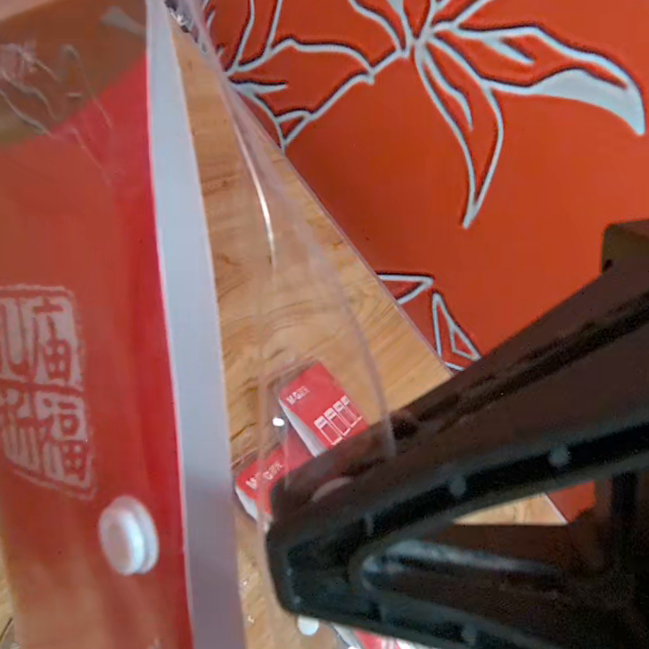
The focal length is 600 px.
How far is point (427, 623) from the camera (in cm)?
10.1
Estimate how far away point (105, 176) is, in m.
0.093
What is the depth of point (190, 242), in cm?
9.3
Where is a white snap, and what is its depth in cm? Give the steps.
Position in the image: (123, 524)
Opposite edges: (116, 499), (140, 573)
Apparent span = sqrt((140 - 116)**2 + (573 - 499)**2) = 78 px
Real span ~ 1.3 cm
Depth = focal length * real span / apparent span = 600 * 1.3 / 78 = 10.0 cm
